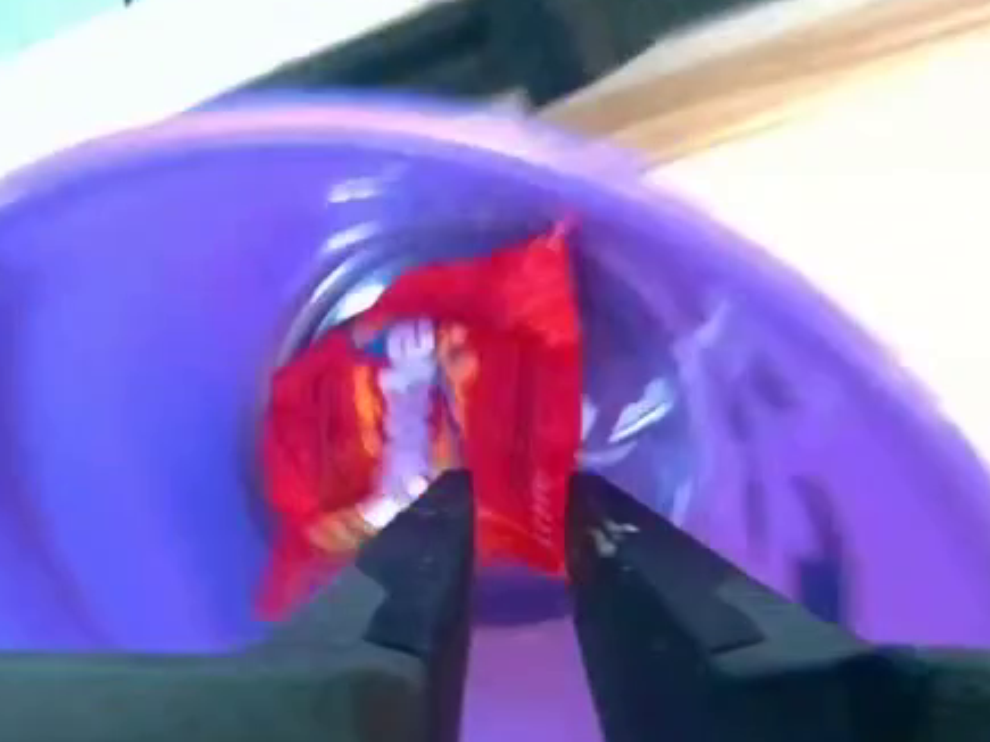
In this image, the purple basket at (23, 424) sits on the gripper's left.
To point straight at the purple basket at (23, 424), the robot's hand shifts in its camera picture up.
The purple basket at (23, 424) appears at a camera distance of 4.5 inches.
